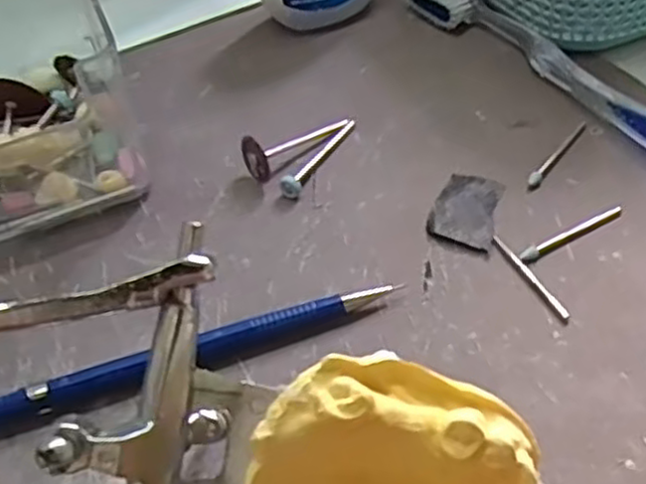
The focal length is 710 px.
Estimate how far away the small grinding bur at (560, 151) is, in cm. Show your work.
Edges: (585, 122), (528, 189)
Real span ≈ 3.3 cm
Apparent span = √((585 − 528)² + (189 − 122)²) = 88 px
Depth = focal length × real span ÷ apparent span = 710 × 3.3 ÷ 88 = 26.6 cm
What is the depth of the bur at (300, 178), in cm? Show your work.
Edges: (351, 119), (287, 199)
Real span ≈ 3.9 cm
Apparent span = √((351 − 287)² + (199 − 119)²) = 102 px
Depth = focal length × real span ÷ apparent span = 710 × 3.9 ÷ 102 = 27.1 cm
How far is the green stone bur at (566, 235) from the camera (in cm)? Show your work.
Edges: (521, 259), (621, 207)
Real span ≈ 3.8 cm
Apparent span = √((621 − 521)² + (259 − 207)²) = 113 px
Depth = focal length × real span ÷ apparent span = 710 × 3.8 ÷ 113 = 23.9 cm
